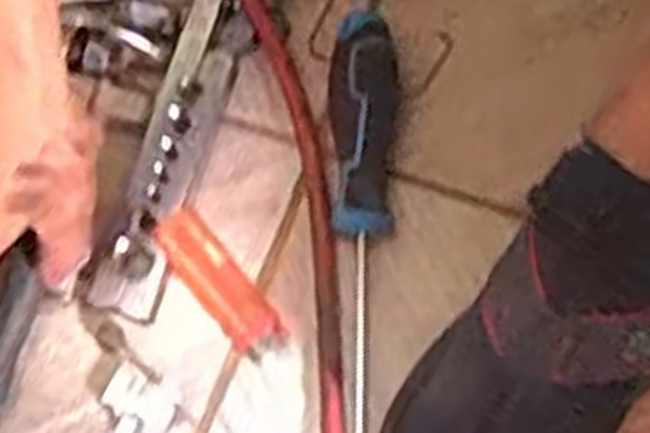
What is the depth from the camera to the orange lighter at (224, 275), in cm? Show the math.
Edge pixels: (163, 217), (268, 347)
Real size across the view ≈ 7.7 cm
Apparent size = sqrt((268 - 163)^2 + (347 - 217)^2) = 167 px
Focal length ≈ 1200 px
Depth = focal length * real size / apparent size = 1200 * 7.7 / 167 = 55.3 cm
